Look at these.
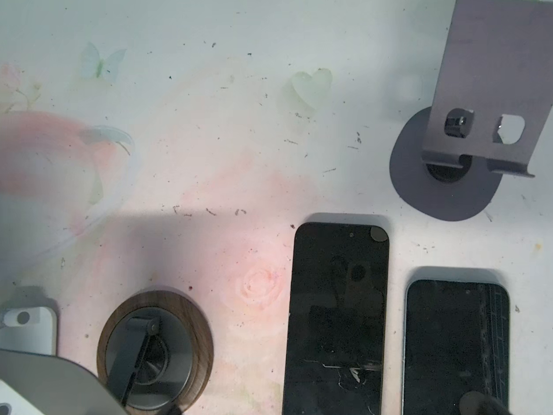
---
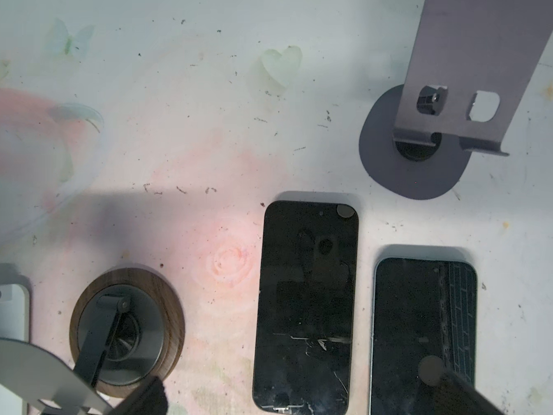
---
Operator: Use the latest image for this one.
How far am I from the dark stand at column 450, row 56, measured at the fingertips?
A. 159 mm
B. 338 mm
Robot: A. 159 mm
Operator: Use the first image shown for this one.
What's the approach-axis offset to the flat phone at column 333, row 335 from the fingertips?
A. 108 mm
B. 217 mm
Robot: A. 108 mm
